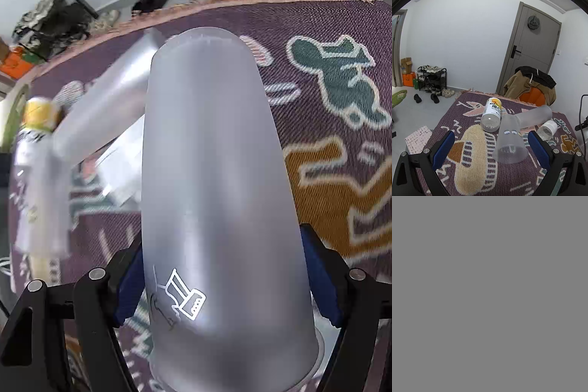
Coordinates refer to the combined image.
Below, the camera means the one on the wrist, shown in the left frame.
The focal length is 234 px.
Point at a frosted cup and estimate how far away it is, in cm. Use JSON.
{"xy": [218, 194], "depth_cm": 8.8}
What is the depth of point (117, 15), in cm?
132.0
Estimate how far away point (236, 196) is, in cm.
8.9
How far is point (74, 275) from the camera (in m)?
0.274
